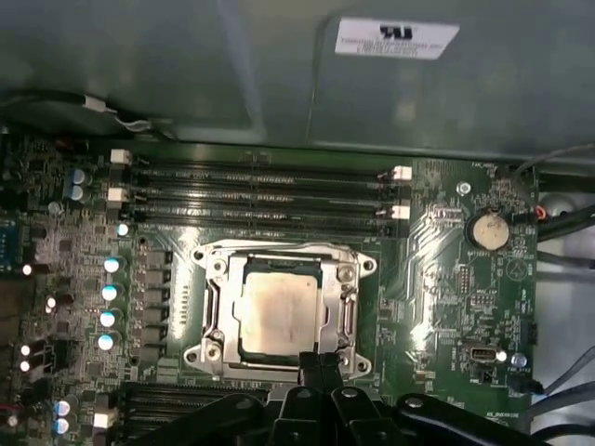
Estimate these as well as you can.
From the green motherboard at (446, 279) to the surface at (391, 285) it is 3.1 centimetres.
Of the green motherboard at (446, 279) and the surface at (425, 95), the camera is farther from the green motherboard at (446, 279).
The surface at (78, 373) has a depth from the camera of 20.0 centimetres.
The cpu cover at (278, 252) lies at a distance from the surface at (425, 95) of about 10.9 centimetres.
